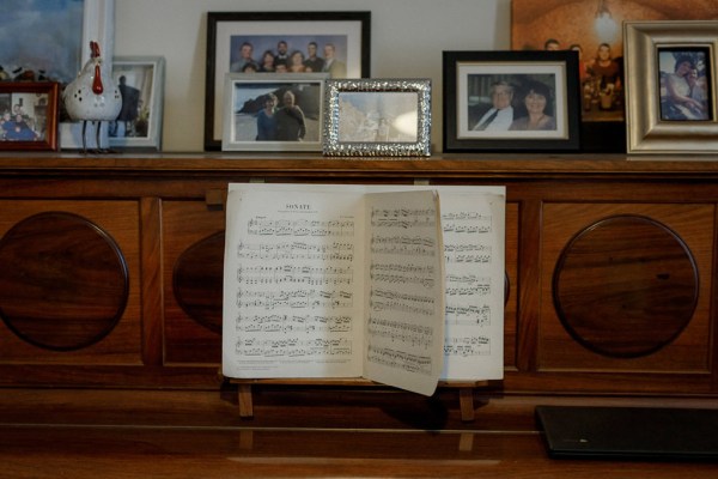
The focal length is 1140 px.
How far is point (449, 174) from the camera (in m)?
1.78
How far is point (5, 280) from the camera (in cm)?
181.9
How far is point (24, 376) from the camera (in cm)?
182.7
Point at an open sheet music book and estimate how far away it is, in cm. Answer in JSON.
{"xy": [364, 284], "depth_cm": 176.8}
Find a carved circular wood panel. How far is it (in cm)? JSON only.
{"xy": [626, 286], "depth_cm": 178.9}
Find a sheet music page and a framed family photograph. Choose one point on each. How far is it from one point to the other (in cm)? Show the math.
Sheet music page: pixel (403, 291), depth ≈ 171.1 cm
Framed family photograph: pixel (280, 52), depth ≈ 217.7 cm
Gap in the image plane ≈ 48.6 cm
Depth gap = 217.7 - 171.1 = 46.6 cm
Total distance = √(gap in the image plane² + depth gap²) = √(48.6² + 46.6²) = 67.3 cm
